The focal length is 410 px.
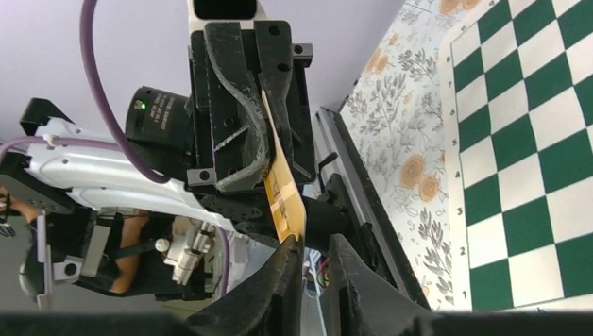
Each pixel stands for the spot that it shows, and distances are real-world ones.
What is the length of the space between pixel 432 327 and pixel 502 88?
375 mm

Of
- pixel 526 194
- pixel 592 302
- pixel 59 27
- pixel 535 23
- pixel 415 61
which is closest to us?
pixel 592 302

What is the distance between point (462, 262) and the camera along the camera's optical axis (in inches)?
12.94

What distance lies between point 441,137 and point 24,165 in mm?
420

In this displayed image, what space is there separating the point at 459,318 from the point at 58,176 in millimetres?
468

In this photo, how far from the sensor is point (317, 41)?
70.5 cm

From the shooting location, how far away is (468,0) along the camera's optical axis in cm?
45.0

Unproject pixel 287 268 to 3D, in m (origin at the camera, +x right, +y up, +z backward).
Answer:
(-0.002, -0.026, -0.106)

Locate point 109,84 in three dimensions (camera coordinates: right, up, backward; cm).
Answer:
(-31.4, 13.9, -70.8)

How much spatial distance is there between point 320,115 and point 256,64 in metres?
0.52

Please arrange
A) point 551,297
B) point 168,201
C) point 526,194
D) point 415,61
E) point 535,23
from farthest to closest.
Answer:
point 415,61
point 168,201
point 535,23
point 526,194
point 551,297

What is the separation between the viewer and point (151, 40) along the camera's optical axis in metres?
0.67

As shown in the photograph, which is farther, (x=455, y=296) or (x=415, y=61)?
(x=415, y=61)

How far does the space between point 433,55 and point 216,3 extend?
11.83 inches

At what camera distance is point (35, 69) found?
0.68 metres

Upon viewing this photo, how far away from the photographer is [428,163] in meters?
0.42

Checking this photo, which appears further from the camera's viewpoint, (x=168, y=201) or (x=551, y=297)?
(x=168, y=201)

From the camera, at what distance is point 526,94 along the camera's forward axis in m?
0.33

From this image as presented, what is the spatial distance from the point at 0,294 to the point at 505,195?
247.5 centimetres

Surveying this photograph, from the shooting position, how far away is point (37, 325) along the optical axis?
0.111ft

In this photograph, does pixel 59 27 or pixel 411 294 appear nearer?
pixel 411 294

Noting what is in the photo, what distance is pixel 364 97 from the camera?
610 millimetres

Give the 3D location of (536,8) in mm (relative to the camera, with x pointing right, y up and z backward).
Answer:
(209, 139, -350)
